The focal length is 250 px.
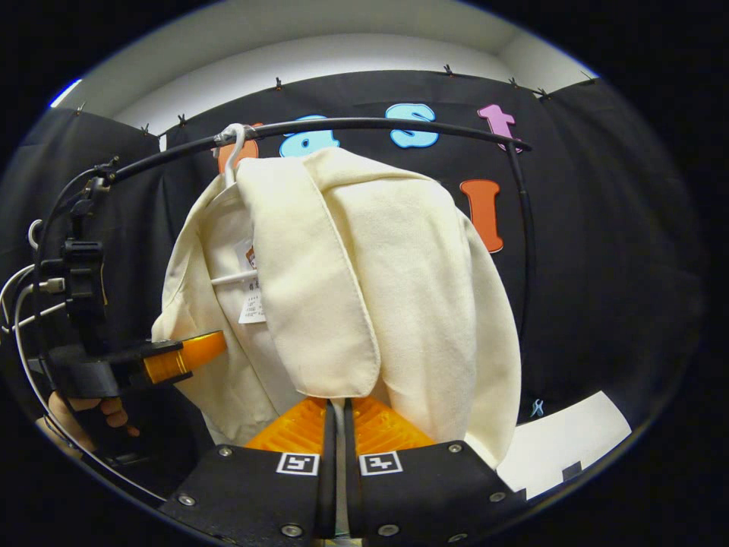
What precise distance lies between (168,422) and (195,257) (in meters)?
1.038

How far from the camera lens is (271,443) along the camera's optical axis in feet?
0.247

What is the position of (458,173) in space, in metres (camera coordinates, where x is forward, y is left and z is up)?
(0.807, -0.368, 0.429)

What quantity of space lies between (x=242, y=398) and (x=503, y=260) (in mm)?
963

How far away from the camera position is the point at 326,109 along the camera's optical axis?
0.792m

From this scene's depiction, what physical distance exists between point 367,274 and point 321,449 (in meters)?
0.106

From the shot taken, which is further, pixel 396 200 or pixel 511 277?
pixel 511 277

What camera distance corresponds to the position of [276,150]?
0.836m

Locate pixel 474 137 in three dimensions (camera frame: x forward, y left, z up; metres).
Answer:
(0.285, -0.173, 0.231)

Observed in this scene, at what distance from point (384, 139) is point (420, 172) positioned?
0.205 m

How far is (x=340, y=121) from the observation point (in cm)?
23.4

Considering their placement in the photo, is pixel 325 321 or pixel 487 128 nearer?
pixel 325 321

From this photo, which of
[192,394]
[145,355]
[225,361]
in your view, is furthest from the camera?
[225,361]

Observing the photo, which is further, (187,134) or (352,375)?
(187,134)

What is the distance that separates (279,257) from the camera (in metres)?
0.134

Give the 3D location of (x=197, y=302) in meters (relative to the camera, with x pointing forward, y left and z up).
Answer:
(0.218, 0.181, -0.036)

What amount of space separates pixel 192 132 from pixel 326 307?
1.402 m

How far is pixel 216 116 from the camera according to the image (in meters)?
0.805

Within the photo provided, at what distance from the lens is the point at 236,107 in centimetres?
79.7

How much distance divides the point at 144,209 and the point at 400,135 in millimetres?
1182

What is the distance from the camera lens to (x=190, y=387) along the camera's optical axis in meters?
0.175

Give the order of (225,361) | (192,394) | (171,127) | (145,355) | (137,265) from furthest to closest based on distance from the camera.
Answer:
(171,127)
(137,265)
(225,361)
(192,394)
(145,355)

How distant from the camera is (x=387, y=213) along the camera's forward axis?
14.3 centimetres
